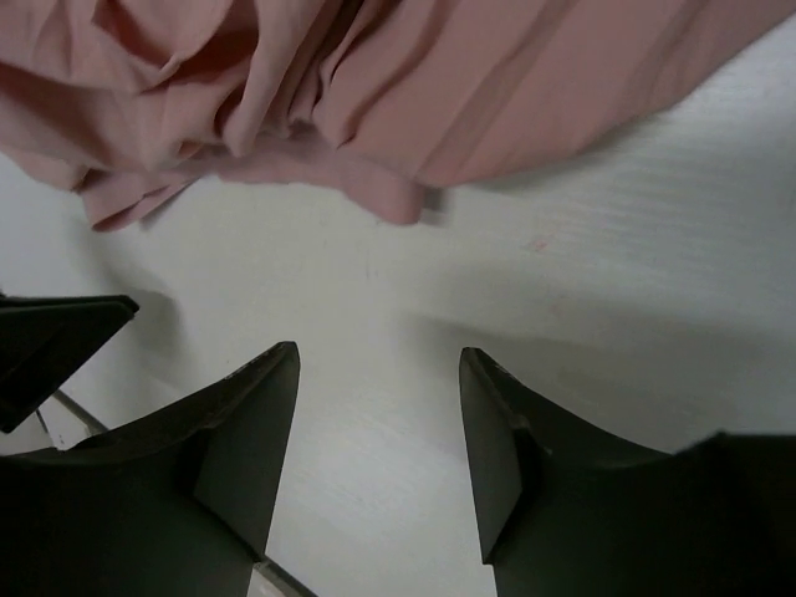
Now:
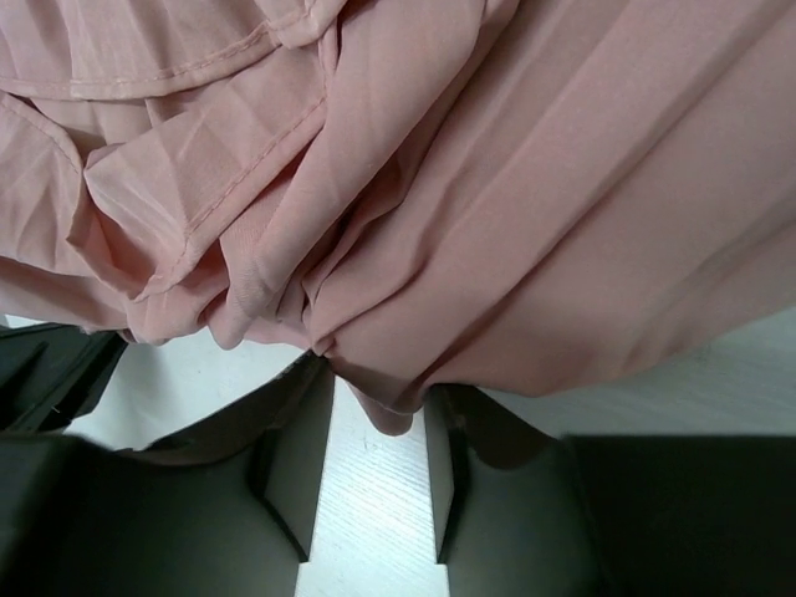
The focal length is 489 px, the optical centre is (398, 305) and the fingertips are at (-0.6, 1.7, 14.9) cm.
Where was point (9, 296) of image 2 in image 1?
[19, 121]
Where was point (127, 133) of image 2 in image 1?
out of view
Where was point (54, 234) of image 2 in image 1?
[69, 40]
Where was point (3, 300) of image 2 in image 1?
[14, 126]
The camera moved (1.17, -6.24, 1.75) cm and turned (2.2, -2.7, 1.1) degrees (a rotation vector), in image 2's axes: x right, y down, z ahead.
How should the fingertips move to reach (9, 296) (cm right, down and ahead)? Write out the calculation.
In image 1: (19, 121)
Lens distortion: small
Without the rotation = (19, 121) rotated by (-2.2, 2.7, -1.1) degrees = (56, 155)
Parallax in y = 155 - 296 = -141 px
Pixels from centre = 155 - 305 = -150 px
Depth = (focal length × move down - pixels from centre × move ahead) / parallax = (489 × (-6.24) - (-150) × 1.75) / (-141) = (-3051.36 - (-262.5)) / (-141) = -2788.86 / (-141) = 19.8 cm
Right of the camera ≈ -16.0 cm
Down from the camera ≈ -0.4 cm
Offset = (right, down, depth) - fingertips = (-16.0, -0.4, 19.8) - (-0.6, 1.7, 14.9) = (-15.4, -2.1, 4.9) cm
Between the fingers? no
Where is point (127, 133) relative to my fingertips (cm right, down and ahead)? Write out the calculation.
In image 1: out of view, so can't triangulate
Depth ≈ 15.8 cm
Right of the camera = (x - centre x) × depth / focal length = (127 - 398) × 15.8 / 489 = -8.8 cm
Down from the camera = (y - centre y) × depth / focal length = (133 - 305) × 15.8 / 489 = -5.6 cm
Offset = (right, down, depth) - fingertips = (-8.8, -5.6, 15.8) - (-0.6, 1.7, 14.9) = (-8.2, -7.3, 0.9) cm
Between the fingers? no
